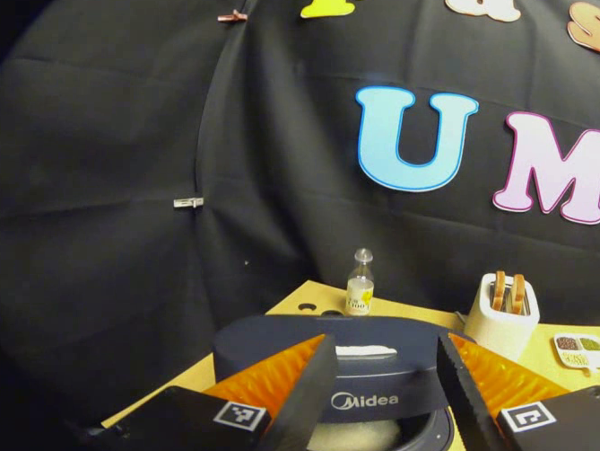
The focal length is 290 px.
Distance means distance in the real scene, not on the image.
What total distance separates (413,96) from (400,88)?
4.7 cm

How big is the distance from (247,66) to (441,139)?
2.341 feet

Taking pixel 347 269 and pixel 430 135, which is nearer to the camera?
pixel 430 135

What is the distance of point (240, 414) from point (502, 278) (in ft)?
1.833

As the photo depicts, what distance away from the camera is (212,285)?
0.990 metres

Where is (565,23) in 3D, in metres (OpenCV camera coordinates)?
(0.703, -0.717, 0.366)

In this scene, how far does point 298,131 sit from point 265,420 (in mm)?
847

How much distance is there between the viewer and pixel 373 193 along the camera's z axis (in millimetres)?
785

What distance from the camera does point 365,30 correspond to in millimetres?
679

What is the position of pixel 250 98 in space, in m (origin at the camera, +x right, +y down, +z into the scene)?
(-0.195, -0.465, 0.882)

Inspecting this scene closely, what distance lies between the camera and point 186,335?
3.027 ft

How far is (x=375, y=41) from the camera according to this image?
2.217 ft

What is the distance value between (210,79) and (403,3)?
0.684 meters

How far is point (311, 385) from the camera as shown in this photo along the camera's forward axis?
105mm

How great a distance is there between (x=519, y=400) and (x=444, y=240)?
0.735 meters

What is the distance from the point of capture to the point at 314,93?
2.604 ft

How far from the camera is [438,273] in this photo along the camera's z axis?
74.8 centimetres

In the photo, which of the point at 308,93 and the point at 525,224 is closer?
the point at 525,224

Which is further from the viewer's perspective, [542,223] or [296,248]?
[296,248]

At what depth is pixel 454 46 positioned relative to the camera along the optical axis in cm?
57.8

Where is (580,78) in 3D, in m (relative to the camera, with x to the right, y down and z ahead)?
(0.728, -0.487, 0.411)
